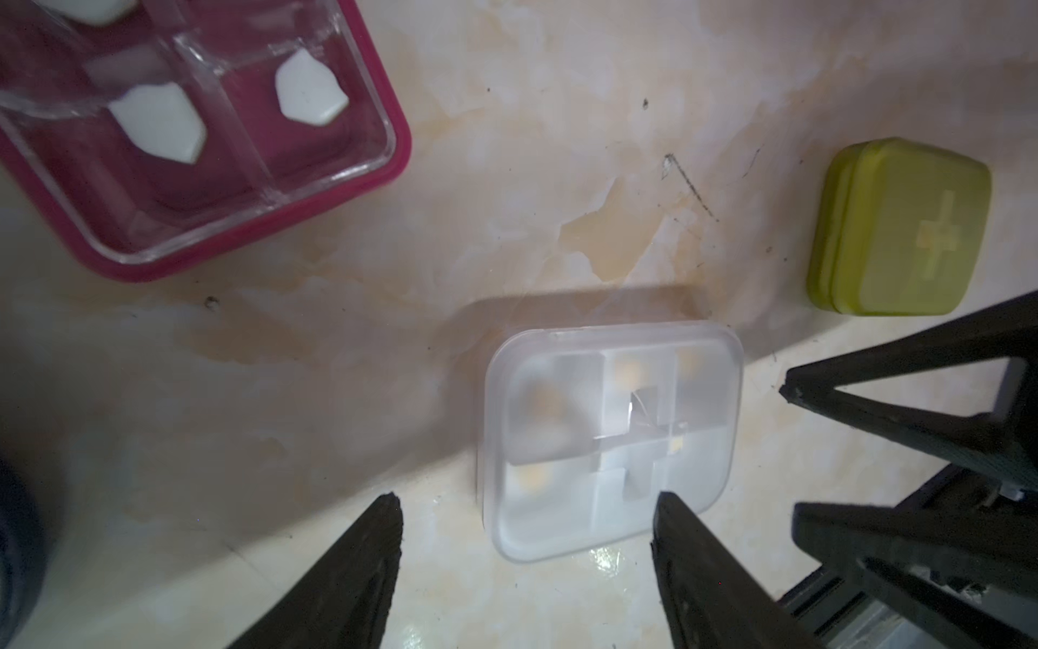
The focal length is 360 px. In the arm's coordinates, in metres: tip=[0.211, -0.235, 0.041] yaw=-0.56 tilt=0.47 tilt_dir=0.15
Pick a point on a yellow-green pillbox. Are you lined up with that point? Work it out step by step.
Yellow-green pillbox: at (899, 224)
Where the gripper would land: (508, 496)
Error right in the picture ≈ 0.173 m
Error up in the picture ≈ 0.076 m
Picture right, in the arm's axes = (cos(yaw), sin(yaw)) = (cos(-0.56), sin(-0.56)) = (0.847, -0.531)
Picture up, in the arm's axes = (-sin(yaw), cos(yaw)) = (0.531, 0.847)
Move = error right × picture right + error up × picture up = 0.173 × (0.847, -0.531) + 0.076 × (0.531, 0.847) = (0.187, -0.027) m
New position = tip + move = (0.211, -0.235) + (0.187, -0.027) = (0.398, -0.262) m
Distance to move = √(0.187² + (-0.027)²) = 0.189 m
Lined up (within 0.02 m)? 0.189 ≥ 0.02, so no
